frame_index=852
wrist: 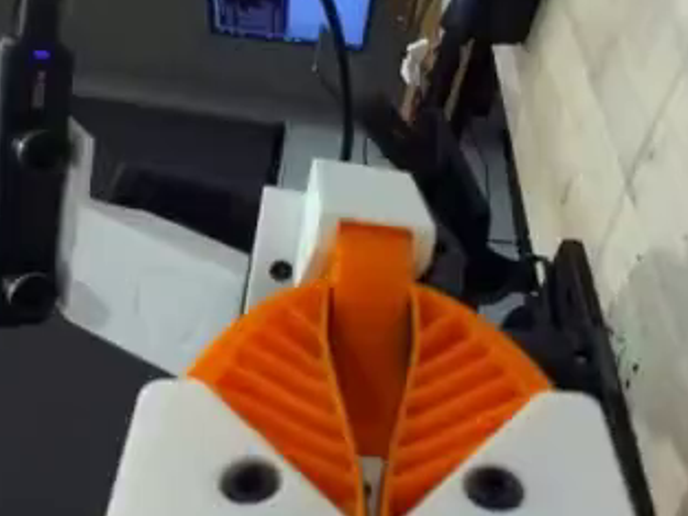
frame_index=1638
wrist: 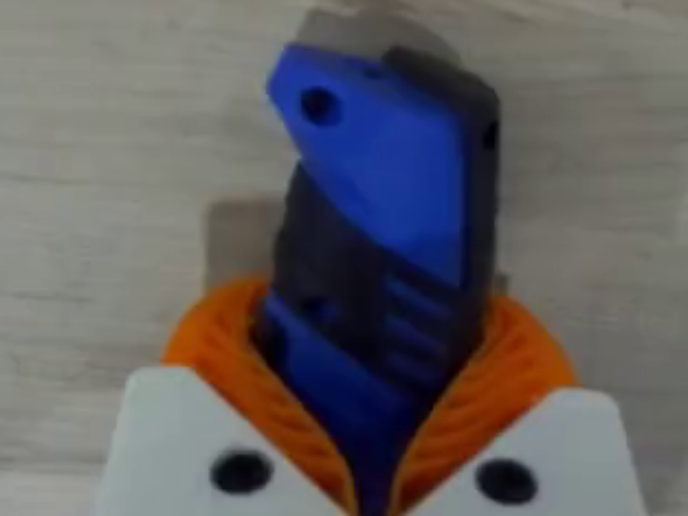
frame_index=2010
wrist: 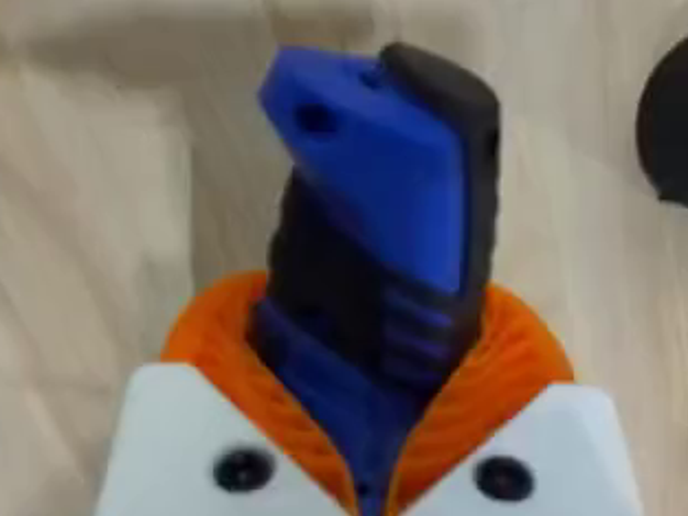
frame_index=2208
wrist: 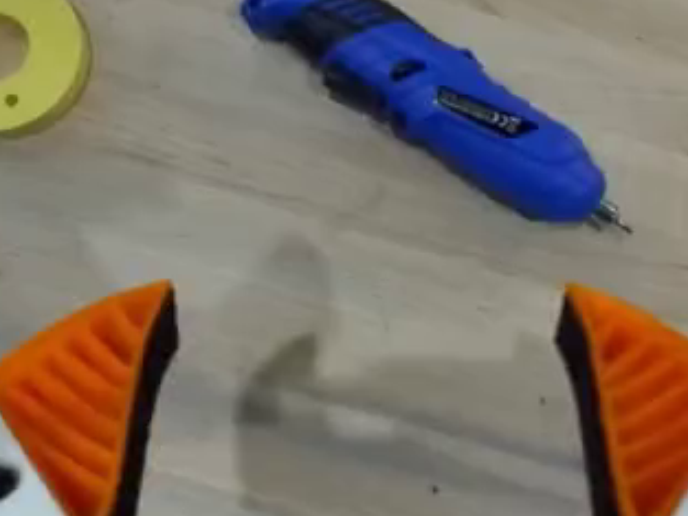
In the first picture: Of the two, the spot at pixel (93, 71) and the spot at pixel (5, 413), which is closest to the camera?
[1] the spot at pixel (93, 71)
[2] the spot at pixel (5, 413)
2
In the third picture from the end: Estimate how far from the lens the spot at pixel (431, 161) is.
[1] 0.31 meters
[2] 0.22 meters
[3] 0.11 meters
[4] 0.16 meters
4
